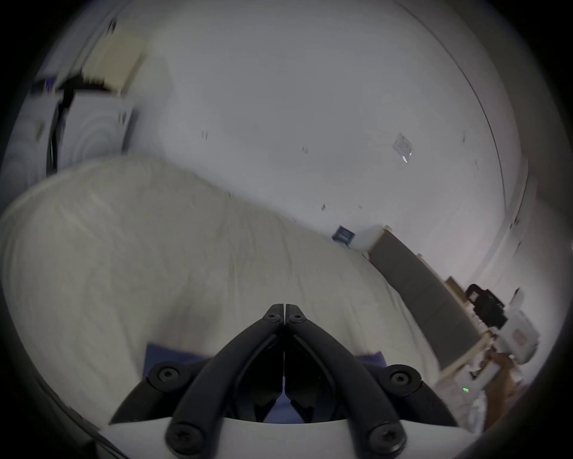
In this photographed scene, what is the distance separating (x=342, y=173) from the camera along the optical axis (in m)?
1.143

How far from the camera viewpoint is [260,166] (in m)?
1.069

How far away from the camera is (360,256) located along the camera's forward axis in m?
1.320

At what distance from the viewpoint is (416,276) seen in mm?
872

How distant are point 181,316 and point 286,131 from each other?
1.095 metres

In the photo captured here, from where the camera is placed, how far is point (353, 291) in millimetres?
747

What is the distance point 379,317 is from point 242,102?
1427 mm

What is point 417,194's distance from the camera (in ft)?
4.204

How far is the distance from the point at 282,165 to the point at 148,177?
31.76 inches

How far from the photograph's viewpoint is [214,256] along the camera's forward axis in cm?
47.7

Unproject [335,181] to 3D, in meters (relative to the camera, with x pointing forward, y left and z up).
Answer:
(1.168, -0.353, 0.357)

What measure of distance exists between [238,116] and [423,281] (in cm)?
156.3

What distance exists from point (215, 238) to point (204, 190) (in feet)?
1.361

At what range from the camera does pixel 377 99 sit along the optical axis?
35.05 inches

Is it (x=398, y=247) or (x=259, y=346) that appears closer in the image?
(x=259, y=346)

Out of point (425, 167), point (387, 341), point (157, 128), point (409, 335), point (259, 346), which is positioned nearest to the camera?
point (259, 346)

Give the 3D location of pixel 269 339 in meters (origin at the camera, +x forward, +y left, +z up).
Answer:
(0.072, 0.008, -0.053)

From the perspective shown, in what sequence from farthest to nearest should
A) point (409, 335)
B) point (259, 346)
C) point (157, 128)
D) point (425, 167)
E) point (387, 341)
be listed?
point (425, 167) > point (157, 128) > point (409, 335) > point (387, 341) > point (259, 346)

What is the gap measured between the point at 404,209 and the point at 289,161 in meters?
1.150

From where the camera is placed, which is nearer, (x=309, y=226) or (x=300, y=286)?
(x=300, y=286)

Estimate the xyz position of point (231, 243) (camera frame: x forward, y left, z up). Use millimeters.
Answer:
(580, 195, -46)

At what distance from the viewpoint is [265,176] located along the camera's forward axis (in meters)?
1.102

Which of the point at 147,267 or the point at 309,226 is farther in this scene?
the point at 309,226
